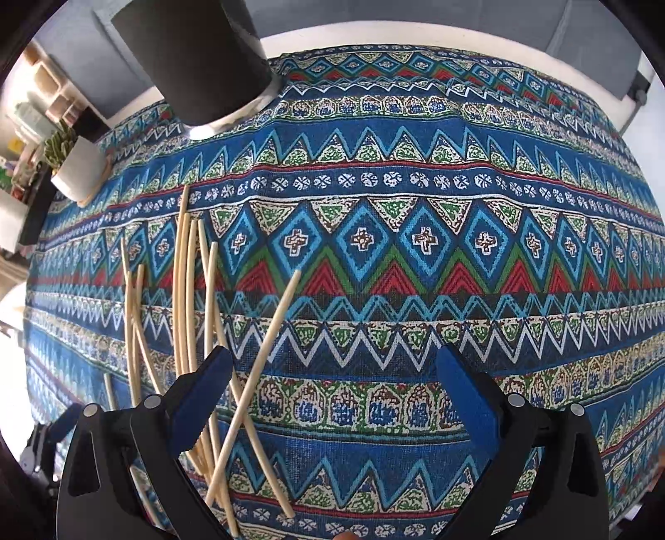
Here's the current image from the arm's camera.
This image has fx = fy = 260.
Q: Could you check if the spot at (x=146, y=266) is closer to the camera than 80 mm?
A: No.
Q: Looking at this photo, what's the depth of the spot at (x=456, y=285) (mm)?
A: About 122 mm.
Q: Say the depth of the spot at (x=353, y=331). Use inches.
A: About 4.9 in.
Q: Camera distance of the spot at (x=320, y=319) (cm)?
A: About 12.8 cm.
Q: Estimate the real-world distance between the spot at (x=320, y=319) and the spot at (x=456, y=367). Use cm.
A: About 7.0 cm.
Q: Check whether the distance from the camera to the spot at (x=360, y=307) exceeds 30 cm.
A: No.
